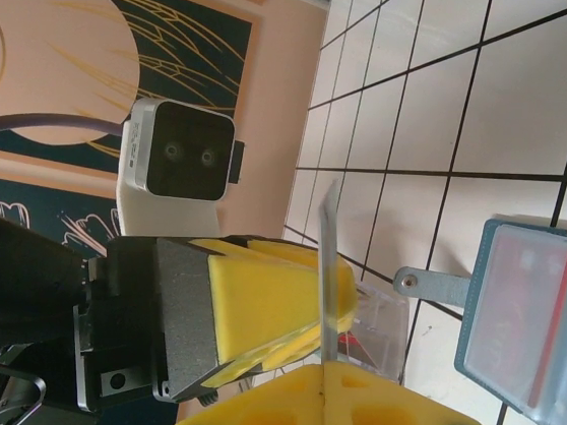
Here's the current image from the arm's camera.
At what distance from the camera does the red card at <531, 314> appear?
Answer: Depth: 21.9 cm.
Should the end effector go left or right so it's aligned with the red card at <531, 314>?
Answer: From what I can see, right.
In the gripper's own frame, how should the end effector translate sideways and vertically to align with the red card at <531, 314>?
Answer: You'd move 11.6 cm to the right and 6.3 cm down.
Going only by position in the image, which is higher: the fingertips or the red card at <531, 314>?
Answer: The red card at <531, 314> is higher in the image.
